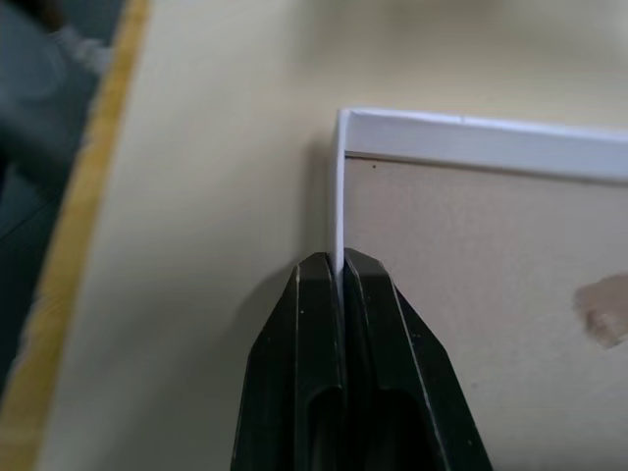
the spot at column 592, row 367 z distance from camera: 10.3 cm
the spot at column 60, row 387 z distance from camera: 8.5 cm
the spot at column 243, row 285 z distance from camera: 10.2 cm
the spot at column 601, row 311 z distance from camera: 10.9 cm
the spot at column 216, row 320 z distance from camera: 9.7 cm
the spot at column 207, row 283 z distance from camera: 10.1 cm
